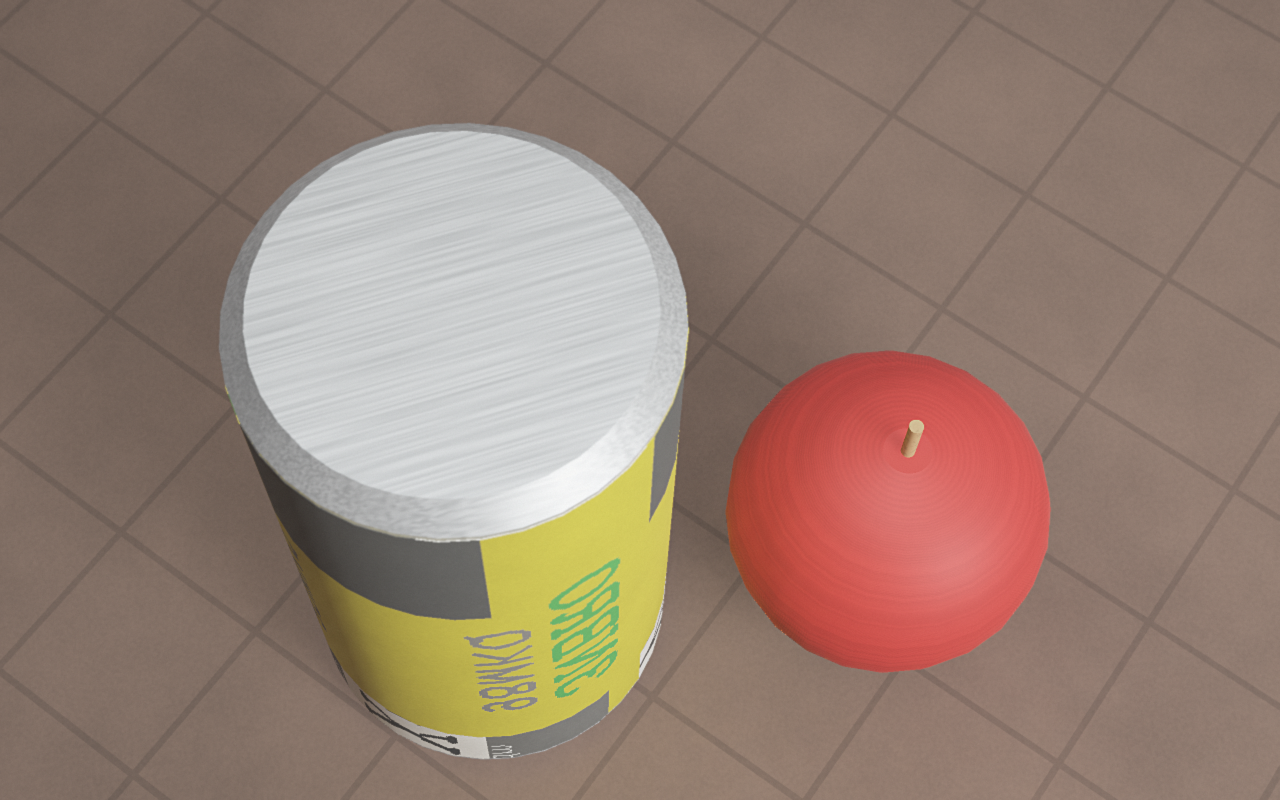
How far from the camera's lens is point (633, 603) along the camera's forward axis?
0.32 metres

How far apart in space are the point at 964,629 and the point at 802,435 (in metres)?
0.04

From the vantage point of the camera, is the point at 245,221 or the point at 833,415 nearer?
the point at 833,415

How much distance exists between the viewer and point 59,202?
0.42 m

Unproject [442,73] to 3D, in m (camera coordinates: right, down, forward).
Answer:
(-0.044, -0.073, 0.432)

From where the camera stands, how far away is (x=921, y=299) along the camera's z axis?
41.0 centimetres

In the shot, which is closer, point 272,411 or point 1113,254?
point 272,411

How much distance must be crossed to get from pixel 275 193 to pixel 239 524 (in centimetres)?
7.7

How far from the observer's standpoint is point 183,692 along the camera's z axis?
0.37 meters

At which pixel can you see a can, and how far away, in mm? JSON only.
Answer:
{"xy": [467, 426], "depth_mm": 261}

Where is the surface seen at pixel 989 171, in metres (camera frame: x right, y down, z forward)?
(0.077, -0.050, 0.424)

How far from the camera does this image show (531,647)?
0.30 m

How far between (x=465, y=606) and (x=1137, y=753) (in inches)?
5.99

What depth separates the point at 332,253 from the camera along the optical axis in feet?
0.89

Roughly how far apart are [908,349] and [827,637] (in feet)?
0.28

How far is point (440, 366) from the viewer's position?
0.27m

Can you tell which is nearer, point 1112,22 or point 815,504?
point 815,504

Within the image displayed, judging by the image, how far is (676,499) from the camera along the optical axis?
1.277ft
